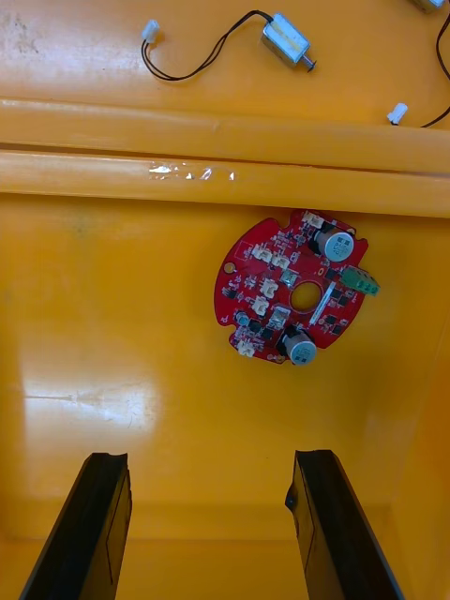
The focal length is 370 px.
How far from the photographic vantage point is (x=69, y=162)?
131 mm

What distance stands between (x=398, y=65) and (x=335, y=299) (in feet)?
0.40

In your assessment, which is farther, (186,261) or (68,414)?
(68,414)

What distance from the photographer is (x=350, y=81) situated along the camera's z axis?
0.593 feet

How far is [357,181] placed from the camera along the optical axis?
0.14m

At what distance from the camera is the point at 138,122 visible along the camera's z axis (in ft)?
0.41

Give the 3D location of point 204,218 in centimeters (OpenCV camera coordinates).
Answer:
(-0.6, -4.0, 20.2)

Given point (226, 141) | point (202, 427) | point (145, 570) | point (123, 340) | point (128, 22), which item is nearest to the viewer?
point (226, 141)

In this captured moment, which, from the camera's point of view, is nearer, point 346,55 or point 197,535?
point 346,55

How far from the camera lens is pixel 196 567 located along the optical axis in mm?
277

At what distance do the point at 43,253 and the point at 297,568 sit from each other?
29.3 centimetres

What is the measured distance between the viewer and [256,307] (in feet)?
0.68

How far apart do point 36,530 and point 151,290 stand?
8.79 inches

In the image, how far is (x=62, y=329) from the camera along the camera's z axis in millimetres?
223

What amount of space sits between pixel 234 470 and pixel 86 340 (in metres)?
0.14

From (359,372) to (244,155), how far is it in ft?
0.56

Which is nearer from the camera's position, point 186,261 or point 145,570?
point 186,261

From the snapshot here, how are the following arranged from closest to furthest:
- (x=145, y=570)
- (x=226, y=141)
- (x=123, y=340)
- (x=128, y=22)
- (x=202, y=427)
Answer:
(x=226, y=141) < (x=128, y=22) < (x=123, y=340) < (x=202, y=427) < (x=145, y=570)

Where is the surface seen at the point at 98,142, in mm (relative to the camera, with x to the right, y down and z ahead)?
(-41, -52, 128)

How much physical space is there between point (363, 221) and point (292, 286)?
5.4cm

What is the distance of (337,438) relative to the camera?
0.26m

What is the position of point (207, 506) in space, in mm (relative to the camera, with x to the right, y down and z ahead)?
(-6, 163, 277)

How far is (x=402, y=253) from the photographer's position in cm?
21.2
